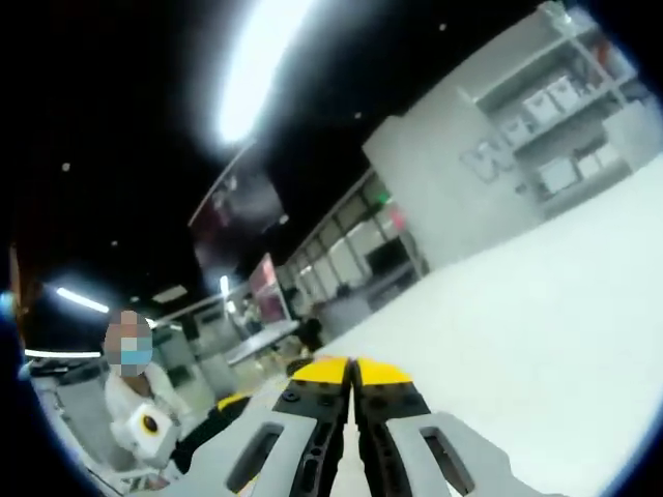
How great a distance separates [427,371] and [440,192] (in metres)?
3.022

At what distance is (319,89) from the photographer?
2.046m

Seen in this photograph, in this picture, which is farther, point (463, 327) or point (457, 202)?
point (457, 202)

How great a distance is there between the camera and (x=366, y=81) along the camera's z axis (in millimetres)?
2112

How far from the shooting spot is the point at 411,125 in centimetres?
278.6

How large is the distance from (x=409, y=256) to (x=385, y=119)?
2.268m

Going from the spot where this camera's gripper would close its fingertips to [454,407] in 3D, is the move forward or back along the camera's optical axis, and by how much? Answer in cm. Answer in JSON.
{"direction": "forward", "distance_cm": 6.4}

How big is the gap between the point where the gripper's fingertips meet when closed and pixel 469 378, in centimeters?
21.3

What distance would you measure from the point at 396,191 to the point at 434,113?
1403mm

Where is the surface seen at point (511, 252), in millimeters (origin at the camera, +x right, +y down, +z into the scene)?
(593, -17, 627)

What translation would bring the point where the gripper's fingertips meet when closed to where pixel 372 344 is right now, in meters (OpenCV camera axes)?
(0.065, 0.191, 0.457)

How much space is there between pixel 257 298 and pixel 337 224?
13.417 ft

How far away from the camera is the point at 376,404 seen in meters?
0.069

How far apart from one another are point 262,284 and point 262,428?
0.823 m

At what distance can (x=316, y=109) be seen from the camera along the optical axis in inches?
92.56

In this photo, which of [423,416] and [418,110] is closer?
[423,416]

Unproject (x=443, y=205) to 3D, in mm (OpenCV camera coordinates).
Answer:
(1401, -733, 2859)

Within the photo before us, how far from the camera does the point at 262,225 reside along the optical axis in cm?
69.8

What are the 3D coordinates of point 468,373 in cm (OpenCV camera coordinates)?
(17.1, 16.2, 24.0)

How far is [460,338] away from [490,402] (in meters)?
0.196

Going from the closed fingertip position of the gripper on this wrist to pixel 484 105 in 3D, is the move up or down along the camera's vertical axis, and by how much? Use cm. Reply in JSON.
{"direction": "up", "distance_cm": 170.9}

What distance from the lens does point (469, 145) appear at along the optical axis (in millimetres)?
2339

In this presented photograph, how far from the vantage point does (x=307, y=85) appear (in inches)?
75.50

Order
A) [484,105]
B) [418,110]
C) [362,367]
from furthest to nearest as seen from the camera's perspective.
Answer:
[418,110]
[484,105]
[362,367]

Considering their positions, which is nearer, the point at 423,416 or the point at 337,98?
the point at 423,416

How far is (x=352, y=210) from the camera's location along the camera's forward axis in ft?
14.906

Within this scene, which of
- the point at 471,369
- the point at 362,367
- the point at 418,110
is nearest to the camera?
the point at 362,367
